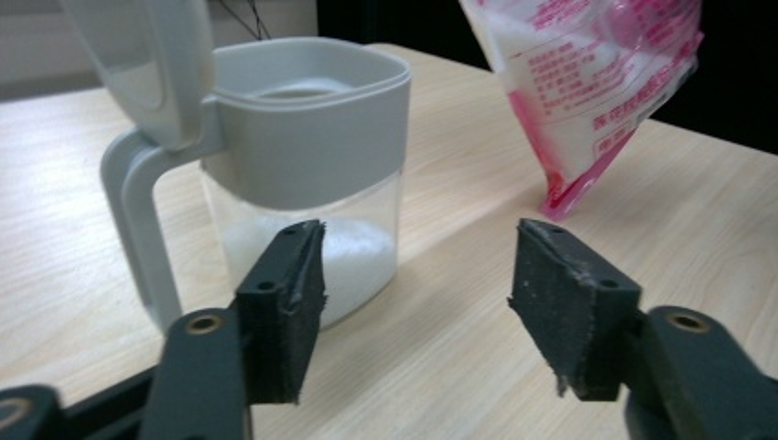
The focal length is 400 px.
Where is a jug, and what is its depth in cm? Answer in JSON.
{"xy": [281, 110], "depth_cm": 11.4}
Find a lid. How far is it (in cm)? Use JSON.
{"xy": [144, 35], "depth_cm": 8.6}
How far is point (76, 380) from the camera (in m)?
0.153
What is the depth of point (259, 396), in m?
0.070
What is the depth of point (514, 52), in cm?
20.6
